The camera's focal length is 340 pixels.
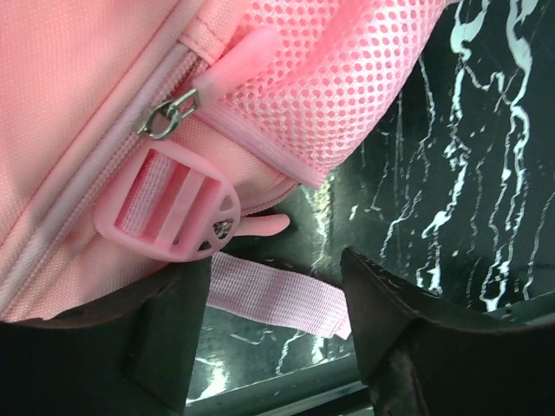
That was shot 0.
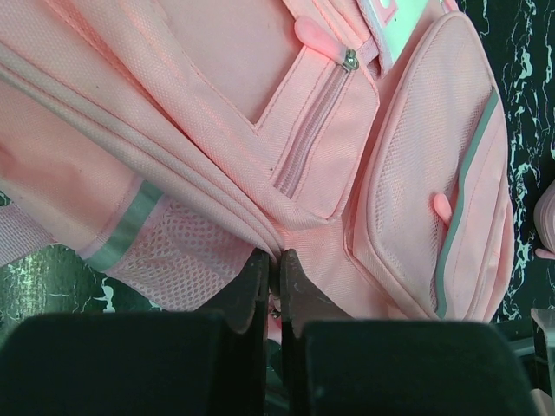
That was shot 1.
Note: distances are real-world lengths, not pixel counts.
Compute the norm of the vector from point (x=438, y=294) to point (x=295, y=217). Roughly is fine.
5 inches.
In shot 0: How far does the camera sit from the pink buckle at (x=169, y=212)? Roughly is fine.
4 inches.
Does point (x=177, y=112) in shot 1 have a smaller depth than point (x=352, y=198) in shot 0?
Yes.
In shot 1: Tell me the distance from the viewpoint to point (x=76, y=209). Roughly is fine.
5 inches.
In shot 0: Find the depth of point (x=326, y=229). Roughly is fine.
7 inches.
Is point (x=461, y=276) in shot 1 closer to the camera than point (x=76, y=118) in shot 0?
No.
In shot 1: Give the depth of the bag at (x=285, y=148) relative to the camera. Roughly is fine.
6 inches.
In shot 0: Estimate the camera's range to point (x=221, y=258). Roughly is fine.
6 inches.
